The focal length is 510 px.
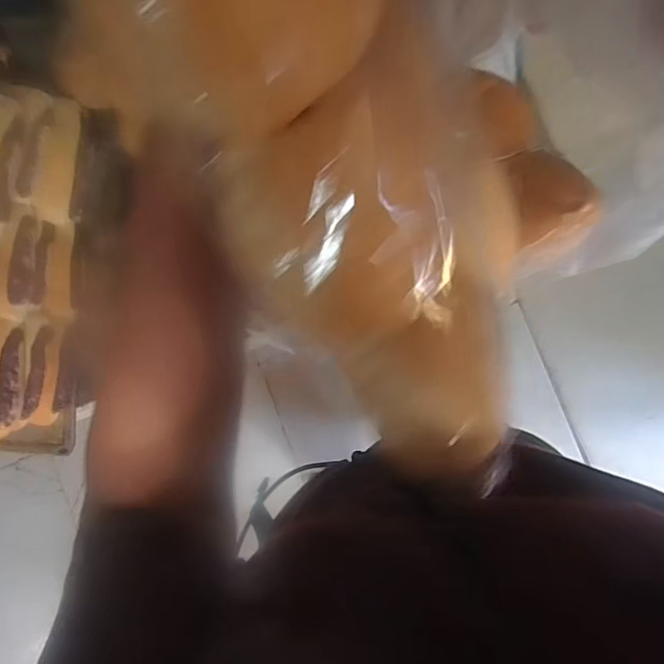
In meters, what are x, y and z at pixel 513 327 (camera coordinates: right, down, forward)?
(0.368, 0.006, 1.182)

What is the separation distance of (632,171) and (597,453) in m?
1.142

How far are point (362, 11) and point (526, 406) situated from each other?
1.145 meters

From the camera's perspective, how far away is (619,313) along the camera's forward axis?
1190 millimetres

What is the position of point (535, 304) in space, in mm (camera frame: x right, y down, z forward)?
(409, -43, 1182)

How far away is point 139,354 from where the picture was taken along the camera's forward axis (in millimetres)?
229

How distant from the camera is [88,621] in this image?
19.7 cm

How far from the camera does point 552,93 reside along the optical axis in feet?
0.561

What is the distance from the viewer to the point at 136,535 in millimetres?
221

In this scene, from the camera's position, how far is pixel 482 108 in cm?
17.7

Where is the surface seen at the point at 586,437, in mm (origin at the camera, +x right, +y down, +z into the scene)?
(520, 242, 1172)

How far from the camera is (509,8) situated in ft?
0.541

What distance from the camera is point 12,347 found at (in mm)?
405

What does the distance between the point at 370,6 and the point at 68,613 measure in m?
0.247

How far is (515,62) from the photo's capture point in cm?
17.0

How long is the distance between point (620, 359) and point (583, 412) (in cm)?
13.2
